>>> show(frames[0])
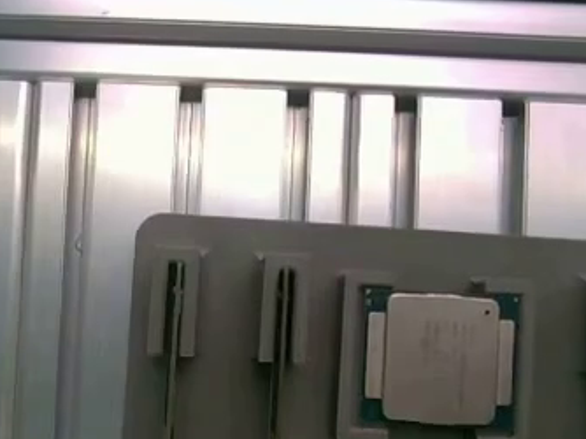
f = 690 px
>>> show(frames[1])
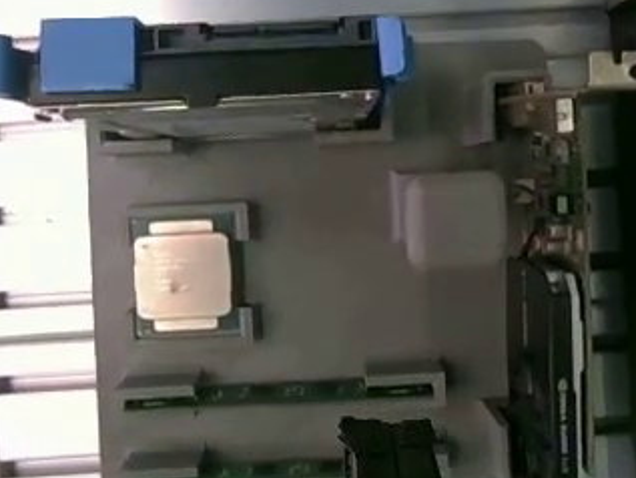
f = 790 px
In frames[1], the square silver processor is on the left.
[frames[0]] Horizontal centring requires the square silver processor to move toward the left.
